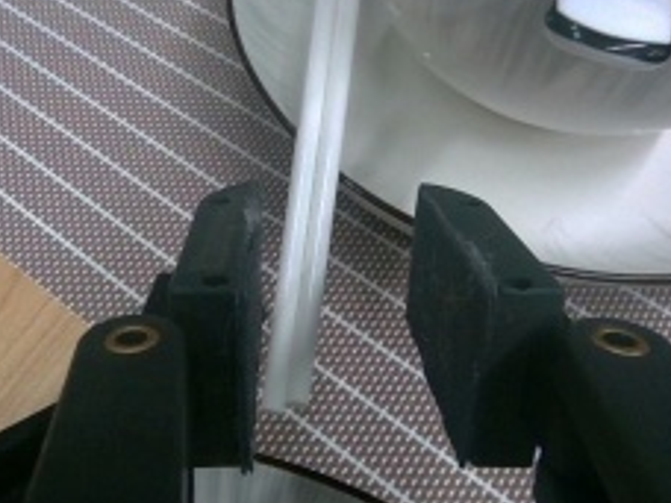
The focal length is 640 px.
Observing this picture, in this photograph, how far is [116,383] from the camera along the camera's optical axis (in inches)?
2.44

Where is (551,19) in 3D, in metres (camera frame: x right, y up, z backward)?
(0.030, 0.032, -0.090)

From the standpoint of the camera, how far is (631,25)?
0.09 meters

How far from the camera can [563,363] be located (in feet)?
0.24

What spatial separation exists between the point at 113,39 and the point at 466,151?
0.12 meters

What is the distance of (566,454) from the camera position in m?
0.07

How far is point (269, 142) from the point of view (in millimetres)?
182

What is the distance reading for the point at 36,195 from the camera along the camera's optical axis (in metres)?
0.17

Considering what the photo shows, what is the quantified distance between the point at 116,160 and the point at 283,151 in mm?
47

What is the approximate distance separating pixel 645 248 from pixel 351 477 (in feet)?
0.29

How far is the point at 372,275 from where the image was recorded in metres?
0.17

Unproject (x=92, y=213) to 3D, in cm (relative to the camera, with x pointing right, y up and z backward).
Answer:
(-6.5, 1.0, -16.6)

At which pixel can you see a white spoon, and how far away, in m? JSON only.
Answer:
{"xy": [610, 7], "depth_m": 0.091}

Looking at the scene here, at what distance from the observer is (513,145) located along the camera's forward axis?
0.18 m

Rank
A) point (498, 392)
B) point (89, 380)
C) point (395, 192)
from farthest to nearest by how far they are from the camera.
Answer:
point (395, 192) > point (498, 392) > point (89, 380)

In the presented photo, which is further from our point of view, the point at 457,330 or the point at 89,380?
the point at 457,330

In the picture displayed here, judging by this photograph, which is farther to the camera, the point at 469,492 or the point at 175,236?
the point at 175,236

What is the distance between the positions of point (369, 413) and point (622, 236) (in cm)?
7.7
